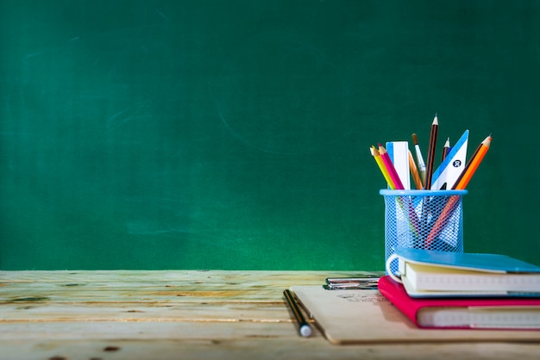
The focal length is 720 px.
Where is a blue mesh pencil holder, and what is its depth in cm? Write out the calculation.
Pixel: (423, 220)
Endpoints: (385, 224), (462, 217)
Span in the image = √((462 - 385)² + (224 - 217)²) = 77 px
Physical span ≈ 8.1 cm
Depth = focal length × physical span / span in the image = 720 × 8.1 / 77 = 75.7 cm
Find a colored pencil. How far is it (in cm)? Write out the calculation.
Pixel: (431, 153)
Endpoints: (427, 189), (436, 114)
Span in the image = √((436 - 427)² + (189 - 114)²) = 76 px
Physical span ≈ 8.2 cm
Depth = focal length × physical span / span in the image = 720 × 8.2 / 76 = 77.7 cm
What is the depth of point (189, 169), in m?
0.987
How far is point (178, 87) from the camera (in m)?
0.987
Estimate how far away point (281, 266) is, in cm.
98.8
